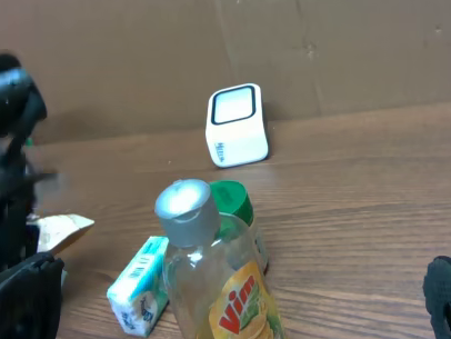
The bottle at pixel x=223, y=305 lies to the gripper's left.
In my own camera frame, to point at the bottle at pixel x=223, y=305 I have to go down.
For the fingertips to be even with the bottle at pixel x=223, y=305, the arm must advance 7.0 cm.
